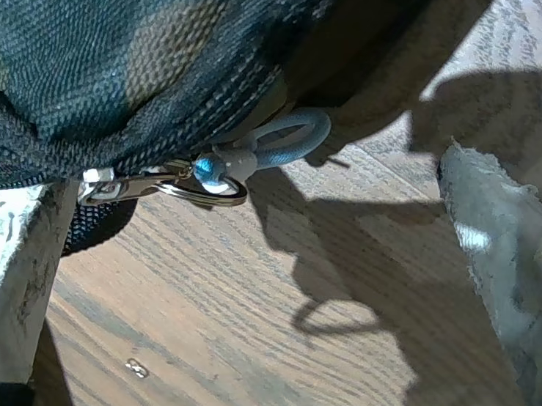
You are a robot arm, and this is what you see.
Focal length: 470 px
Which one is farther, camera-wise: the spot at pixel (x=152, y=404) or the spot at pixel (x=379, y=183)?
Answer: The spot at pixel (x=152, y=404)
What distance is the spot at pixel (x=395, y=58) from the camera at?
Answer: Roughly 22.1 centimeters
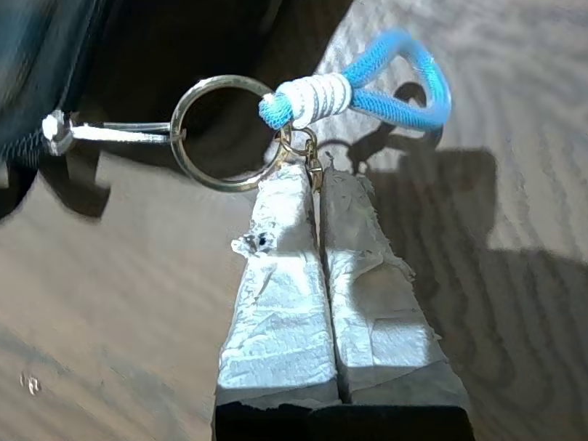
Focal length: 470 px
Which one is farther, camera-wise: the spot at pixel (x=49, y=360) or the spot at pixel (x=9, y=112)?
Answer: The spot at pixel (x=49, y=360)
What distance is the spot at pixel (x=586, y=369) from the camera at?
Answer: Roughly 28.3 centimeters
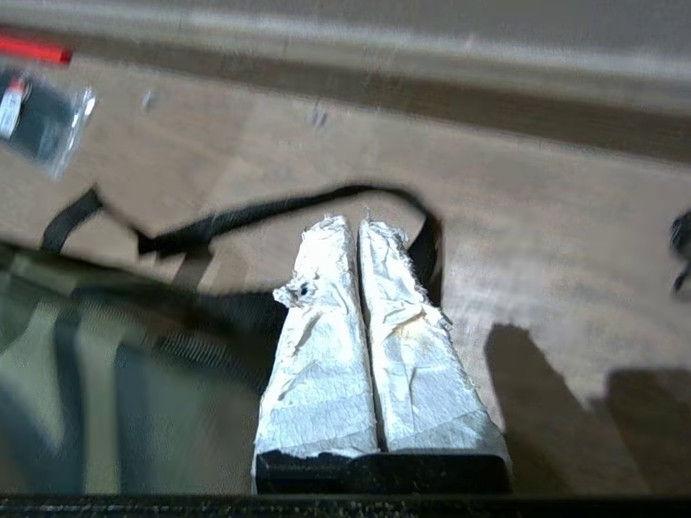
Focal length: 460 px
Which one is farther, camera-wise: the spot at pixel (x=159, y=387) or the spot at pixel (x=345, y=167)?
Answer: The spot at pixel (x=345, y=167)
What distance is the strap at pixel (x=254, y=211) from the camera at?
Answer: Roughly 38.7 centimeters
